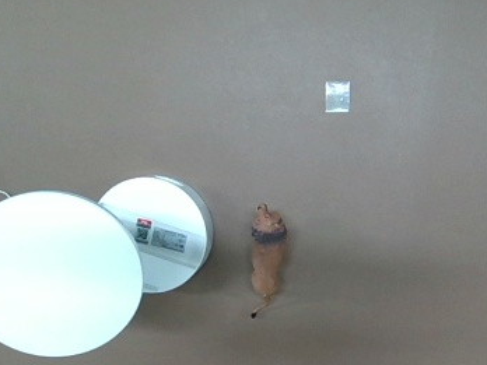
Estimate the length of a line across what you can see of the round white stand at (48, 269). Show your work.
Actual size ~ 11.4 cm
Endpoints: (48, 192), (48, 355)
Size in pixels = 355 - 192 = 163 px
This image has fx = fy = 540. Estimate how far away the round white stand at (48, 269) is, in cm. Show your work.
Distance from the camera = focal length * actual size / size in pixels = 540 * 11.4 / 163 = 37.8 cm
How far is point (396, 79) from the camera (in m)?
0.536
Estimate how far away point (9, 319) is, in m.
0.366
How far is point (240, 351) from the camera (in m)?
0.596
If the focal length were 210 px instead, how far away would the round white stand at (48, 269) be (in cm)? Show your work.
Distance from the camera = focal length * actual size / size in pixels = 210 * 11.4 / 163 = 14.7 cm
